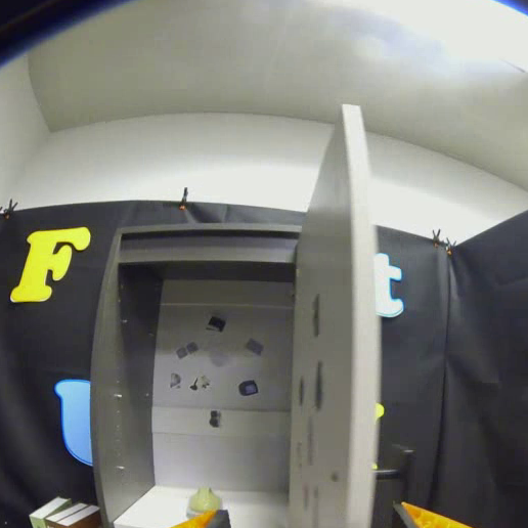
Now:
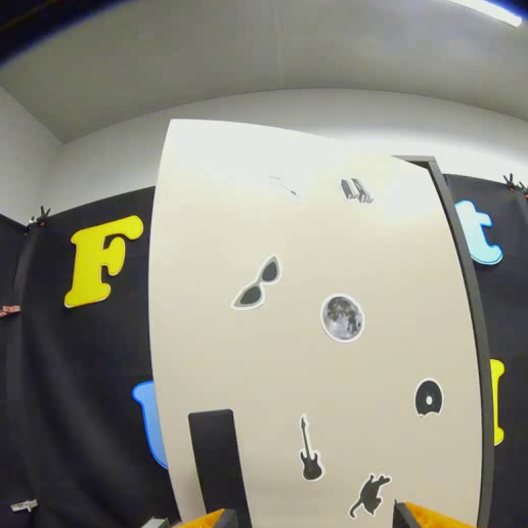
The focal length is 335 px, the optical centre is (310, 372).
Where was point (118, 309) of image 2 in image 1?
[54, 311]
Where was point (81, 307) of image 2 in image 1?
[23, 303]
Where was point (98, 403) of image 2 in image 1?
[25, 392]
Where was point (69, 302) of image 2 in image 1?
[14, 297]
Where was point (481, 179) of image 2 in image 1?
[406, 232]
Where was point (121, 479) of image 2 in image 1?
[35, 461]
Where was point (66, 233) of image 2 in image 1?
[24, 232]
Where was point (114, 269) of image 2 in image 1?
[57, 274]
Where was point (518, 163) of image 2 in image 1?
[462, 217]
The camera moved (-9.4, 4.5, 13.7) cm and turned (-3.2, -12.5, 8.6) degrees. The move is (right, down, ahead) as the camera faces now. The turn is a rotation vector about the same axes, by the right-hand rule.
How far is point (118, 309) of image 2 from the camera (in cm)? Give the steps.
Match in image 1: (54, 311)
Lens distortion: too large to triangulate
Estimated depth ≈ 83.1 cm
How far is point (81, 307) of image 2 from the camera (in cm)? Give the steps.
Match in image 1: (23, 303)
Lens distortion: too large to triangulate
Estimated depth ≈ 82.1 cm
